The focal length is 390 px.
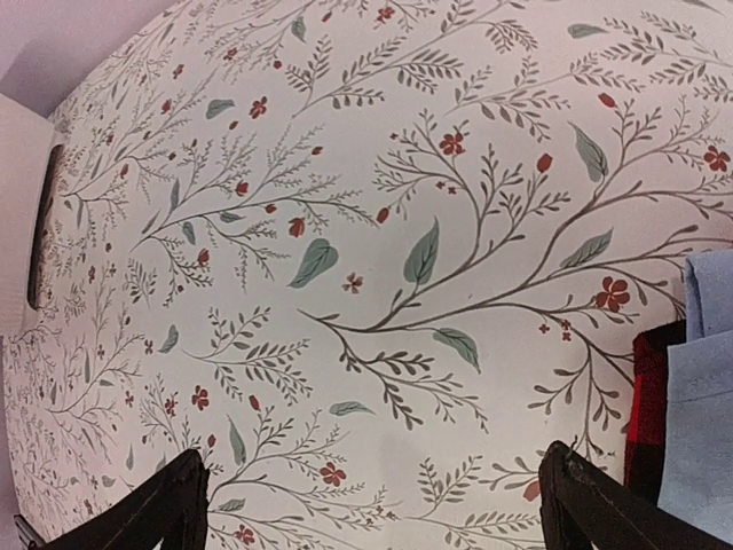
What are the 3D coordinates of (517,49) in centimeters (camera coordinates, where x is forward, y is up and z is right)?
(17.9, 12.2, 8.1)

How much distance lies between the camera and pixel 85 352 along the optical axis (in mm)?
306

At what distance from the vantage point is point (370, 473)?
179mm

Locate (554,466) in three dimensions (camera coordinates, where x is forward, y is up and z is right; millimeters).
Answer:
(85, -51, 49)

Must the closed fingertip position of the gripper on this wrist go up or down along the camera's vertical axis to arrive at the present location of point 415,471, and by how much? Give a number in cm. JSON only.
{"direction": "down", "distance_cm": 4.3}

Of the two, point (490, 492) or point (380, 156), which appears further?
point (380, 156)

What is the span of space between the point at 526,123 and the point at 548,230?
0.06 metres

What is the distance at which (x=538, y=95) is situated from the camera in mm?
172

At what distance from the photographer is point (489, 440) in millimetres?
159

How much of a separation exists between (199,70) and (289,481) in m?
0.33

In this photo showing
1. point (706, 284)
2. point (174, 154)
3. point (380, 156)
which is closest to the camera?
point (706, 284)

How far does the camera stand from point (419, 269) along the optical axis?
0.608ft

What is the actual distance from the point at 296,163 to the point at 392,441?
165 mm

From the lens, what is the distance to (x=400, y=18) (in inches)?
8.38

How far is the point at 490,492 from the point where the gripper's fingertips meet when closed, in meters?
0.10

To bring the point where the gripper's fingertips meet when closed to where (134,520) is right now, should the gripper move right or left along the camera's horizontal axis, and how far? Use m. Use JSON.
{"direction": "left", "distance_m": 0.049}

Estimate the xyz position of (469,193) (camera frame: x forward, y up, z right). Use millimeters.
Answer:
(181, 38, 48)

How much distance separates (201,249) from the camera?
249 millimetres

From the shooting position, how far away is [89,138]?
1.226ft

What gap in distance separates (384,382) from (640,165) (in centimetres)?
16.2

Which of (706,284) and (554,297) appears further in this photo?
(554,297)

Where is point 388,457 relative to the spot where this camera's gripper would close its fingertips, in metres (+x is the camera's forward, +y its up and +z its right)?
(0.083, -0.038, 0.009)

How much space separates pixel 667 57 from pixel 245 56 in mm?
290

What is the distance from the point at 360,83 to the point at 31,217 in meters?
0.46

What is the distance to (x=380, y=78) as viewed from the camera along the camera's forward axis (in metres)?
0.21

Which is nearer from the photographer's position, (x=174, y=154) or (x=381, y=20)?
(x=381, y=20)

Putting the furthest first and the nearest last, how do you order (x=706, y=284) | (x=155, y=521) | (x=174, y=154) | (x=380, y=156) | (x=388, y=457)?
(x=174, y=154) > (x=380, y=156) > (x=388, y=457) > (x=706, y=284) > (x=155, y=521)
